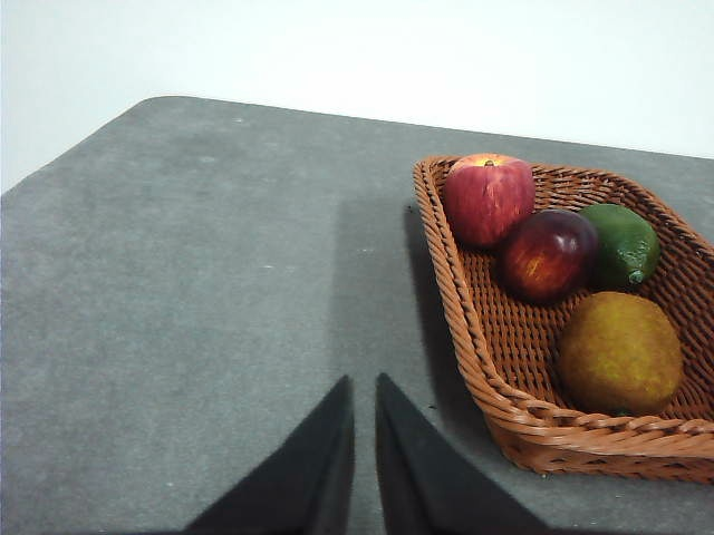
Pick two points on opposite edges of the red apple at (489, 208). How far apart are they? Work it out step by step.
Real size ≈ 7.3 cm
Edges: (489, 153), (489, 247)
Apparent size = 247 - 153 = 94 px
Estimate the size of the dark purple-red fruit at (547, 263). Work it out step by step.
Real size ≈ 6.2 cm
Edges: (547, 210), (547, 303)
Apparent size = 303 - 210 = 93 px
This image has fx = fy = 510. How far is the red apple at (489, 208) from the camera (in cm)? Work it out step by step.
Depth = focal length * real size / apparent size = 510 * 7.3 / 94 = 39.6 cm
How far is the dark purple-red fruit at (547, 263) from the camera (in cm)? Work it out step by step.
Depth = focal length * real size / apparent size = 510 * 6.2 / 93 = 34.0 cm
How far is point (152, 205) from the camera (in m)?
0.42
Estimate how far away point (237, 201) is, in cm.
44.4
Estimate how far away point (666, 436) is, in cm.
19.8
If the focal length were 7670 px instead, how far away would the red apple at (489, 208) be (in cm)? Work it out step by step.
Depth = focal length * real size / apparent size = 7670 * 7.3 / 94 = 595.6 cm
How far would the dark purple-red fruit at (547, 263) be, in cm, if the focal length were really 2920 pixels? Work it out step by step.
Depth = focal length * real size / apparent size = 2920 * 6.2 / 93 = 194.7 cm
